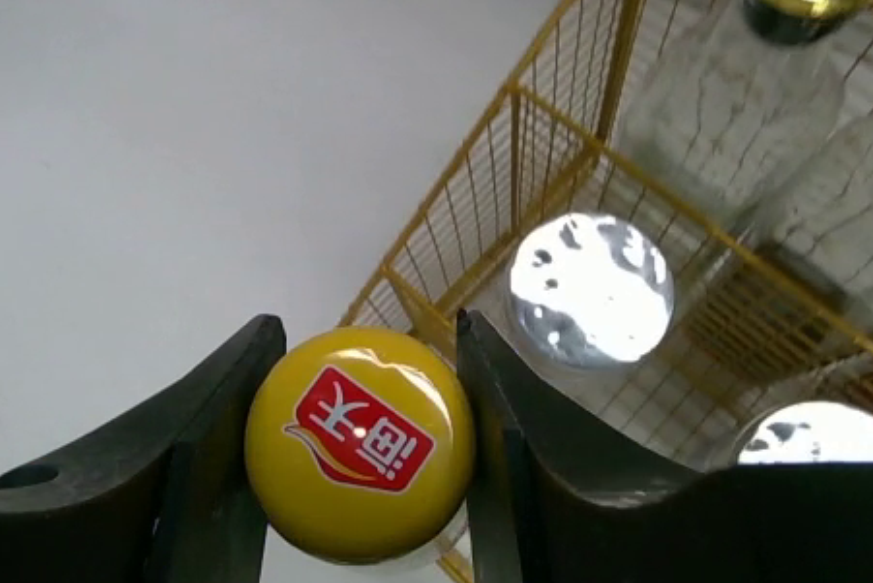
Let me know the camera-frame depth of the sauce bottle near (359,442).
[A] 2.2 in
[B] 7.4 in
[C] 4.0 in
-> C
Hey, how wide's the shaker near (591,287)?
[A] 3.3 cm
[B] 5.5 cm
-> B
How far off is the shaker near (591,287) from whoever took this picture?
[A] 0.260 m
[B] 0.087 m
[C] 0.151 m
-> A
